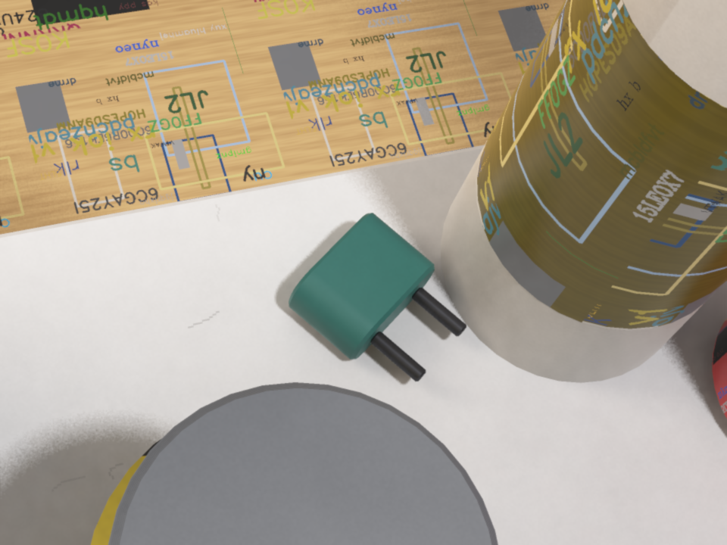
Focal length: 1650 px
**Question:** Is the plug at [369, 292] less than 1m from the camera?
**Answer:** yes

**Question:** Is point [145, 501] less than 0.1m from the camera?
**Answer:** no

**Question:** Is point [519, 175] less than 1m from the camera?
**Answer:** yes

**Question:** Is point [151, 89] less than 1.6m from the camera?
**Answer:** yes

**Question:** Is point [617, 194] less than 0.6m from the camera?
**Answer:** yes

